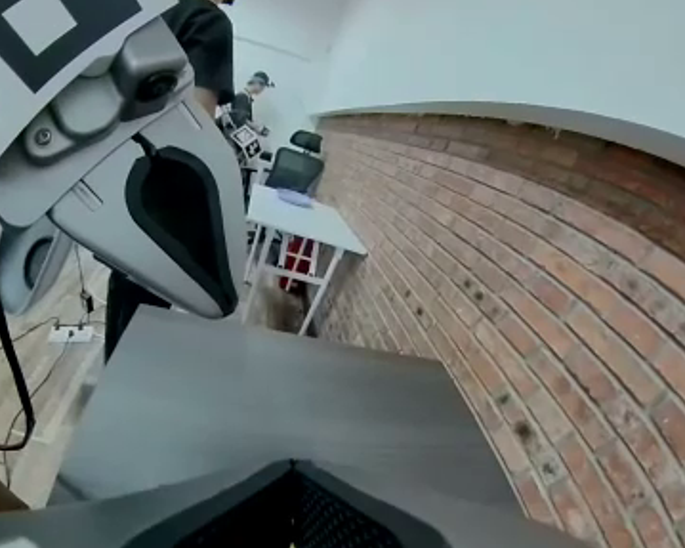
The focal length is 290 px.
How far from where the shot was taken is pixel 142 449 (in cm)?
28.7

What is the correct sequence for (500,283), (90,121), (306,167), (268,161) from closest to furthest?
1. (90,121)
2. (500,283)
3. (306,167)
4. (268,161)

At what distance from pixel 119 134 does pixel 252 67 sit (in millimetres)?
4157

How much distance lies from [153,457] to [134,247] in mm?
350

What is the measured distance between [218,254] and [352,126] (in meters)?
2.442

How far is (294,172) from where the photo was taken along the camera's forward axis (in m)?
2.841

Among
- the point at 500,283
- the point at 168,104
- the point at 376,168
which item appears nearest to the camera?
the point at 168,104

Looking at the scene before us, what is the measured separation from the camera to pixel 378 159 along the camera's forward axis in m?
1.656

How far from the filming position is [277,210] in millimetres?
1519

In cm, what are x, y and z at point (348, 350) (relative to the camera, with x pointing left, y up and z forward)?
(-1.6, -18.4, 68.4)

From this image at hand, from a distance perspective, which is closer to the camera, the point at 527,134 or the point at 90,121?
the point at 90,121

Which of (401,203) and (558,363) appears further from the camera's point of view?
(401,203)

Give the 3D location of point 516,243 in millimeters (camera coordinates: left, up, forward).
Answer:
(-443, 87, 707)

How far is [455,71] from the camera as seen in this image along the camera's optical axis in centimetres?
88.0

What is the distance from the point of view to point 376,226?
146.1 centimetres

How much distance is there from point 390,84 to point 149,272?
64.73 inches

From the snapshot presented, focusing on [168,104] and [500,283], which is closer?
[168,104]

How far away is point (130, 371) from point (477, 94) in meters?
1.071

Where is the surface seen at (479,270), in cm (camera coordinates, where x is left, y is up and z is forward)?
(-38.7, 1.8, 79.9)

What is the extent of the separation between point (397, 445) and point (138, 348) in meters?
0.517

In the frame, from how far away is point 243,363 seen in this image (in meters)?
0.511

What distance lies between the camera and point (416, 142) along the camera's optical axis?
1.301 metres

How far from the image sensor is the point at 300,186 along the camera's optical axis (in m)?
2.864
